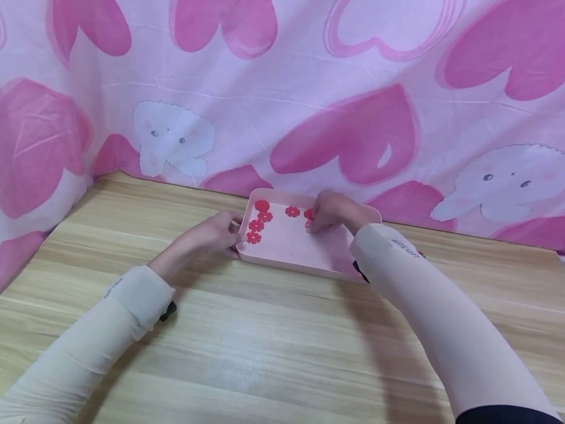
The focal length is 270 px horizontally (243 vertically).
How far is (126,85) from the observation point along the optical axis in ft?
1.453

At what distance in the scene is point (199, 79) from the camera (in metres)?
0.423

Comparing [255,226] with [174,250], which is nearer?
[174,250]

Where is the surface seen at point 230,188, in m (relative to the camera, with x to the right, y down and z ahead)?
(-0.114, -0.058, 0.590)

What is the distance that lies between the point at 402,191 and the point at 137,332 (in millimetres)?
528

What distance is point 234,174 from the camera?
1.828 feet

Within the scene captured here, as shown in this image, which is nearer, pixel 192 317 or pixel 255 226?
pixel 192 317

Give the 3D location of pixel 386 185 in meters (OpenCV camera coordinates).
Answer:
(0.200, -0.058, 0.563)

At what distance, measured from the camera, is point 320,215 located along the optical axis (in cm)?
50.2

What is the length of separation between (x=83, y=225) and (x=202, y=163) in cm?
27.0

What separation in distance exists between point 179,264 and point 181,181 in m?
0.287

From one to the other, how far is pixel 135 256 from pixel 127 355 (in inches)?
7.18

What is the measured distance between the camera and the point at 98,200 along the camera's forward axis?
1.761 ft

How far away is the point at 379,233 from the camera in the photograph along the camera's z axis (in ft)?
1.231

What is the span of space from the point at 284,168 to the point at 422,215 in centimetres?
31.0

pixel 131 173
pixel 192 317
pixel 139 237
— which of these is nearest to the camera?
pixel 192 317

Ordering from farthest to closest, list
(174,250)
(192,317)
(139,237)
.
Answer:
(139,237) > (192,317) > (174,250)

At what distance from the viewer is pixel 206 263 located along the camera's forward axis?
0.485 meters

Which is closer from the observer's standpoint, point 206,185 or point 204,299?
point 204,299

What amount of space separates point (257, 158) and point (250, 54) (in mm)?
189

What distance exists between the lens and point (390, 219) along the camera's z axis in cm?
62.6

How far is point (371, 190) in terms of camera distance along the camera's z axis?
578 millimetres

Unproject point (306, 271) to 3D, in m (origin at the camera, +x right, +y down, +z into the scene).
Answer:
(0.042, 0.120, 0.510)
